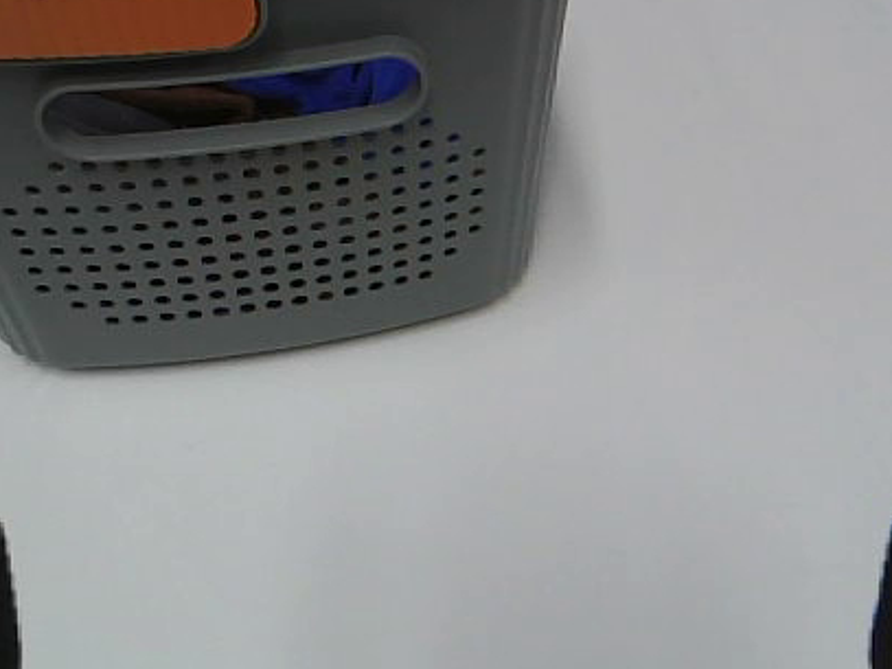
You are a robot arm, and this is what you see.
To grab the orange handle at pixel (16,7), should the gripper head right or left in the camera's view?
Options: left | right
left
Would turning the camera left reduce the error in centring the orange handle at pixel (16,7)?
Options: no | yes
yes
